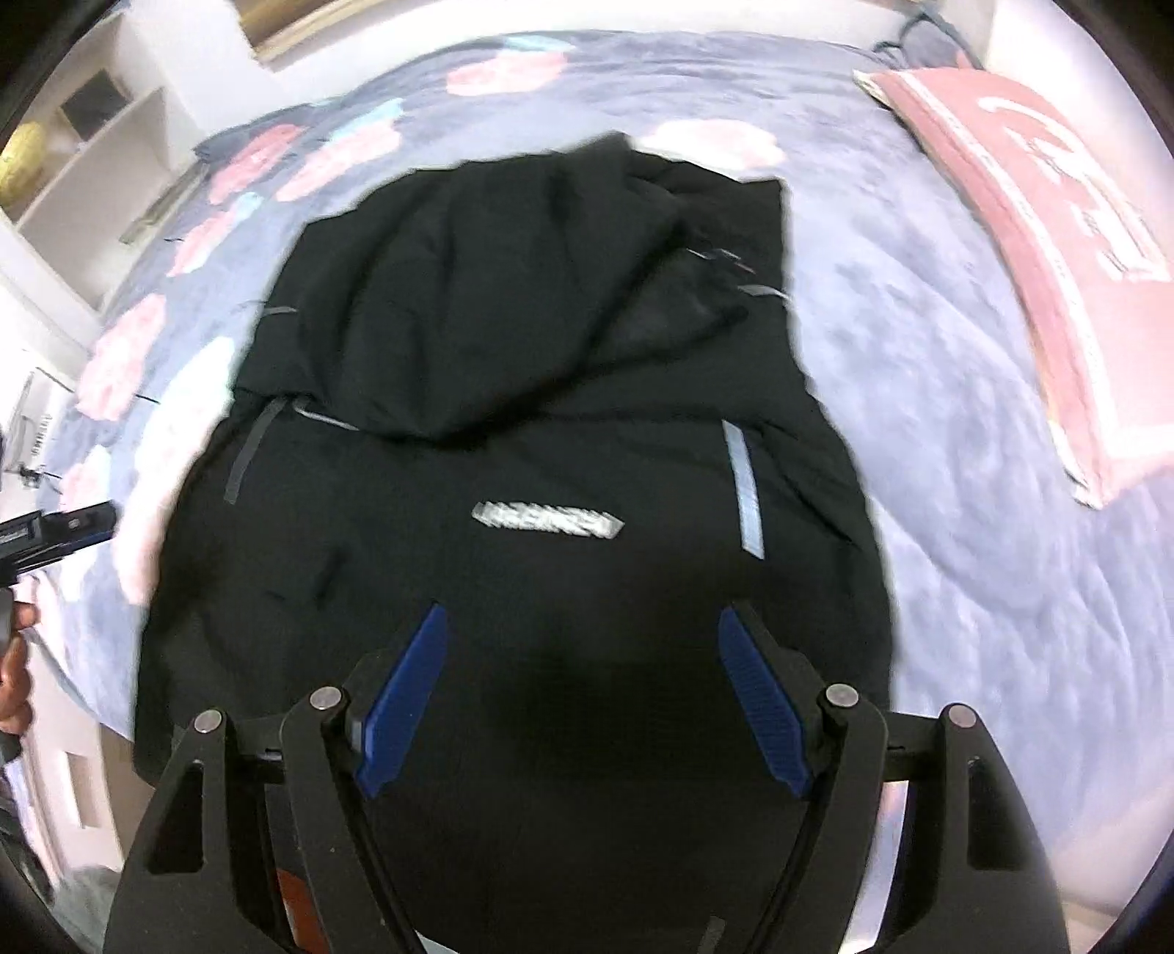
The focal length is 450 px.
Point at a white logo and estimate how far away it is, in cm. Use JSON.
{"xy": [572, 521], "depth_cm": 22.9}
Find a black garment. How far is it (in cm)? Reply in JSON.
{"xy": [552, 332], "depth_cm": 23.8}
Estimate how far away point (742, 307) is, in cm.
24.0
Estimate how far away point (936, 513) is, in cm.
20.9
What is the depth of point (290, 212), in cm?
44.0
